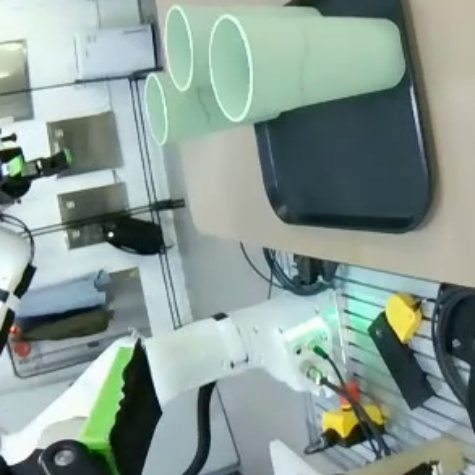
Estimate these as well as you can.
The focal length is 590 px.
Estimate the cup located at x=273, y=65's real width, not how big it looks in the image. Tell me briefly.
In reality, the cup located at x=273, y=65 is 7.1 cm wide.

